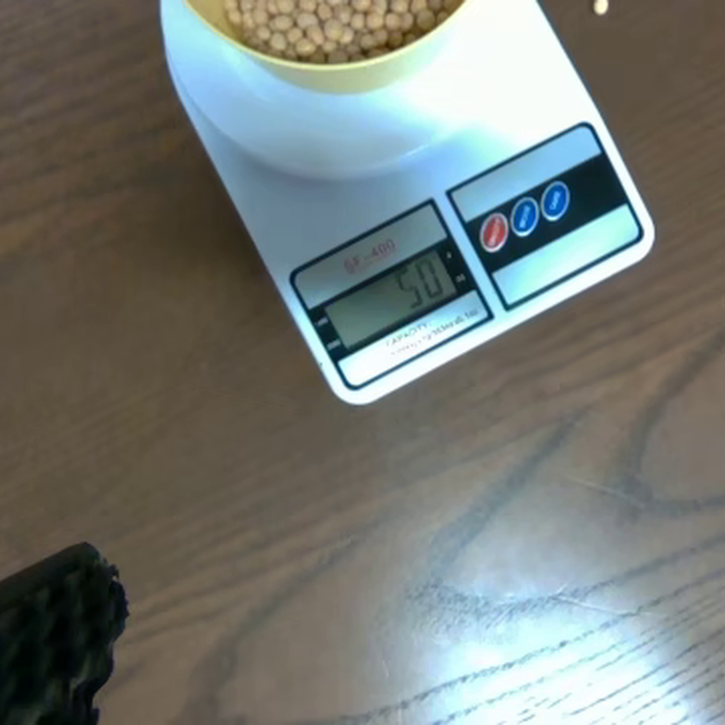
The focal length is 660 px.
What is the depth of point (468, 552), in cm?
28.1
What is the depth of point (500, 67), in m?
0.26
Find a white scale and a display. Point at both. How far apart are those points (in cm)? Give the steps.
White scale: at (478, 222), depth ≈ 27.0 cm
Display: at (401, 295), depth ≈ 26.9 cm
Difference across the image ≈ 4.4 cm
Depth difference = 27.0 - 26.9 = 0.1 cm
Distance = √(difference across the image² + depth difference²) = √(4.4² + 0.1²) = 4.4 cm
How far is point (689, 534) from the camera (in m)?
0.28
